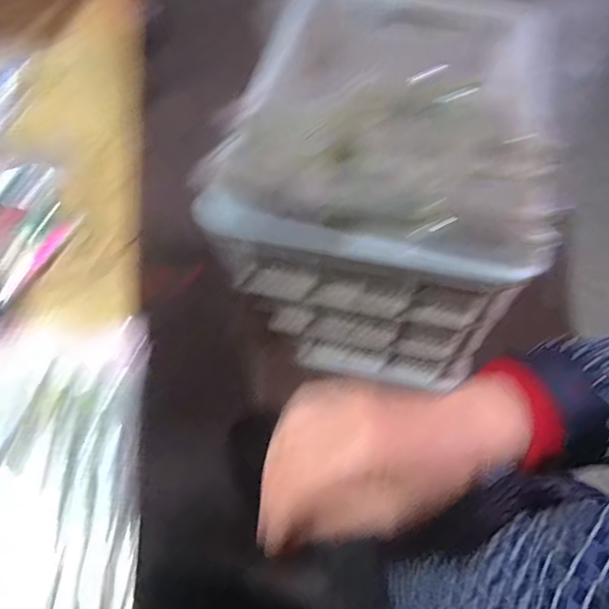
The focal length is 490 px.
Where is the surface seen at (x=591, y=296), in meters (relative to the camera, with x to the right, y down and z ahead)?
(0.738, -0.019, 1.239)

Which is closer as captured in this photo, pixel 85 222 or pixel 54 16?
pixel 85 222

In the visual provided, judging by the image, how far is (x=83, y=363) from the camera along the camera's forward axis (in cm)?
33.0

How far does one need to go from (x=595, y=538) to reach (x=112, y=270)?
0.394 meters

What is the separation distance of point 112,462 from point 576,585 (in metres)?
0.266

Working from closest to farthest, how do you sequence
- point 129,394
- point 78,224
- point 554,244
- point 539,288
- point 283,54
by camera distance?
point 129,394, point 78,224, point 554,244, point 283,54, point 539,288

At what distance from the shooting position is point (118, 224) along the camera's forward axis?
45.0 cm

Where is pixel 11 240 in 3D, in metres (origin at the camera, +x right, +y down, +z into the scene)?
(-0.243, -0.052, 0.420)

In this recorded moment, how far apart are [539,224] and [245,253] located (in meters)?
0.340

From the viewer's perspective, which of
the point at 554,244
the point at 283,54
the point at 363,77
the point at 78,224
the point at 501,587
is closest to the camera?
the point at 501,587

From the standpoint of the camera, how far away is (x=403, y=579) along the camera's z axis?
1.284 feet

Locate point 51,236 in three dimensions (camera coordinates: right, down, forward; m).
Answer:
(-0.216, -0.058, 0.432)

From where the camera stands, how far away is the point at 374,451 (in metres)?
0.253

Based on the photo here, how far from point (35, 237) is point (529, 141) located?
566 mm

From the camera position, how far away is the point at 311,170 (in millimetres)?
560

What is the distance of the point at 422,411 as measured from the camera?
266 mm

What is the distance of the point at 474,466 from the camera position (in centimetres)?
26.9

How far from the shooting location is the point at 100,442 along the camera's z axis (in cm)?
31.5

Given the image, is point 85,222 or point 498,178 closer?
point 85,222

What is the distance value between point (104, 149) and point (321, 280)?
312mm

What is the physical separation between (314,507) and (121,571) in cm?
13.4

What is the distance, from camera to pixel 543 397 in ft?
0.950

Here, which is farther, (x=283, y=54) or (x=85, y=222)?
(x=283, y=54)
